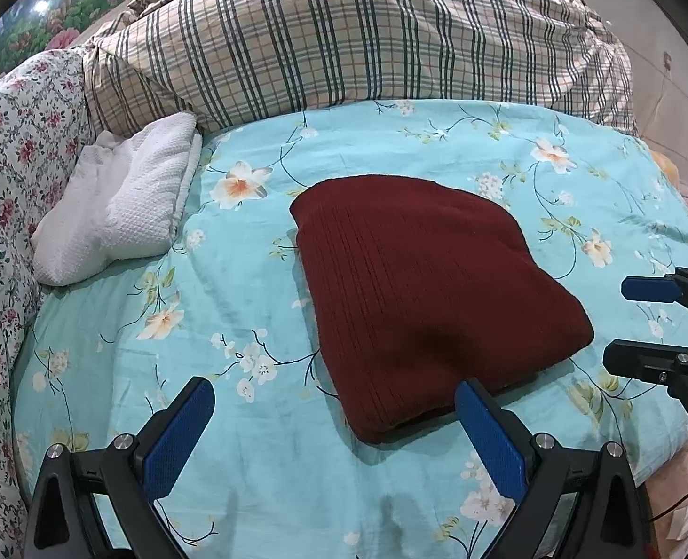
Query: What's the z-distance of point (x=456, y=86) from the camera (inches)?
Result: About 18.9 in
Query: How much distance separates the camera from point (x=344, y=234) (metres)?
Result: About 0.249 m
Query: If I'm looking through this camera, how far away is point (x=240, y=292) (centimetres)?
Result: About 29.9 cm
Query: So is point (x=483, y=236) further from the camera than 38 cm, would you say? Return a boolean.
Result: False
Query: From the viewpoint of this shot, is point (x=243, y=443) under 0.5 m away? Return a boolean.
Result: True
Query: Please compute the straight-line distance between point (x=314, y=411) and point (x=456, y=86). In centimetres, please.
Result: About 63.8 cm
